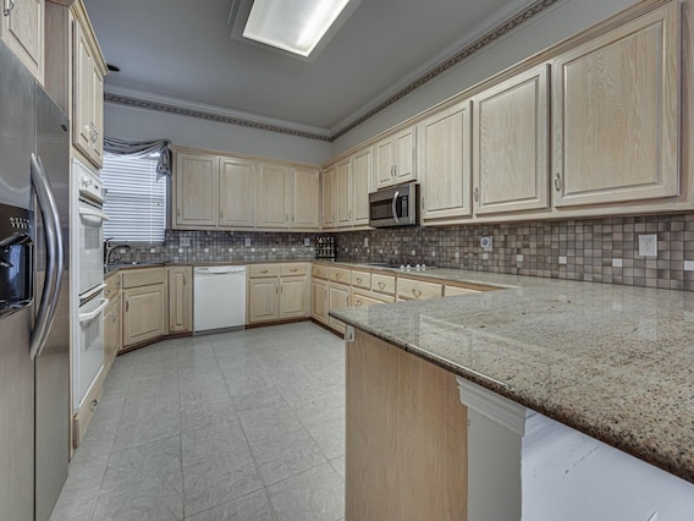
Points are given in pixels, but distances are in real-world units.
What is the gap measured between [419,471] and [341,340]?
2.93 metres

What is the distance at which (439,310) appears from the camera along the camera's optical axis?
3.49 feet

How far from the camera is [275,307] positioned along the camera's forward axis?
435 centimetres

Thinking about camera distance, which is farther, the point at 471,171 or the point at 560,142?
the point at 471,171

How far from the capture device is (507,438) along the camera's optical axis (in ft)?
1.78

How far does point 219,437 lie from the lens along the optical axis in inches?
74.2

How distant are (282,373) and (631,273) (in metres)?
2.51

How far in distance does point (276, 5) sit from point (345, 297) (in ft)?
8.81

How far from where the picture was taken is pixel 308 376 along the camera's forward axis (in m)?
2.74

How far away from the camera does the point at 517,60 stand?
2573 millimetres

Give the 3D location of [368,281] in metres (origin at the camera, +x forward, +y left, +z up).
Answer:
(3.36, -0.22, -0.22)

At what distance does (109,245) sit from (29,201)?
9.86 ft

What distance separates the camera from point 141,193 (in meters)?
4.06

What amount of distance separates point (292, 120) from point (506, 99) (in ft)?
10.9

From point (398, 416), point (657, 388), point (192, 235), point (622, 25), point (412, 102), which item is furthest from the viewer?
point (192, 235)

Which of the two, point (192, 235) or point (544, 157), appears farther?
point (192, 235)

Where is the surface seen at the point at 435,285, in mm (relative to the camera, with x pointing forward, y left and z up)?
(2476, -668, -189)

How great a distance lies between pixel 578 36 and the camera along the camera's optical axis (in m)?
1.82

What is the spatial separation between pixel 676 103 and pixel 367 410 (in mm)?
1908

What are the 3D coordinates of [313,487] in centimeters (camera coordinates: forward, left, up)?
(149, 15, -101)

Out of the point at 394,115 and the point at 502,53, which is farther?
the point at 394,115

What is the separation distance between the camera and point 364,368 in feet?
3.55

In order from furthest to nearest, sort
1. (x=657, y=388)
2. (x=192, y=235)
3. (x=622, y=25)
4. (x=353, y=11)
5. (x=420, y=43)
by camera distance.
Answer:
(x=192, y=235) > (x=420, y=43) > (x=353, y=11) > (x=622, y=25) > (x=657, y=388)
